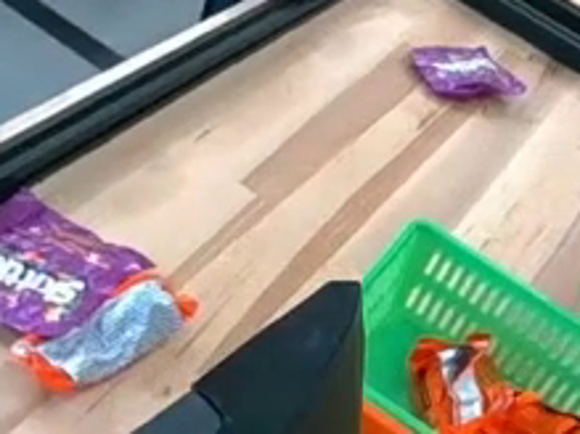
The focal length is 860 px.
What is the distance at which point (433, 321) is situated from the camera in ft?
1.50

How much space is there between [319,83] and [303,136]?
0.196 feet

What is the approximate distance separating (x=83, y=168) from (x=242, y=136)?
100 millimetres

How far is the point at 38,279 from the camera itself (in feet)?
1.38

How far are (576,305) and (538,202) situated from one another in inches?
3.42

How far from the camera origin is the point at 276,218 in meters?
0.49

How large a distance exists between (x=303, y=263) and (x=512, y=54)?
1.035 ft

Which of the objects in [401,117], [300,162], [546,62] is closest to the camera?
[300,162]

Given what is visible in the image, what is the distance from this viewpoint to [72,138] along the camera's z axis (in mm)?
484

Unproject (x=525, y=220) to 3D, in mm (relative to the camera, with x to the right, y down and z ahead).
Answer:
(155, 2, 547)

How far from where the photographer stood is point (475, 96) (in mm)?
631

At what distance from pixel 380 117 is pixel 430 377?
8.58 inches

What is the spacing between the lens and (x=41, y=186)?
0.47 meters

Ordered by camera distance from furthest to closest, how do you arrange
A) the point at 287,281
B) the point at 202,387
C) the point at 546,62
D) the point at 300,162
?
1. the point at 546,62
2. the point at 300,162
3. the point at 287,281
4. the point at 202,387

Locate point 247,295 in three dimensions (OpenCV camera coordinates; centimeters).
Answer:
(-2.0, 4.0, 45.2)

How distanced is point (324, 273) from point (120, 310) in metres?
0.12

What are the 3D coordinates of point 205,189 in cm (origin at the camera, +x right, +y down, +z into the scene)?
(-4.6, -1.6, 49.7)

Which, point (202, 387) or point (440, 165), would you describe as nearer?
point (202, 387)

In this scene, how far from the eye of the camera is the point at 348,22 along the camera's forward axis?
65.5 centimetres

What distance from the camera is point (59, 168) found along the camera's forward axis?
1.567ft

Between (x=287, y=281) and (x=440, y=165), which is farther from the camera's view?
(x=440, y=165)

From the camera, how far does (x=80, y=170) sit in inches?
18.99
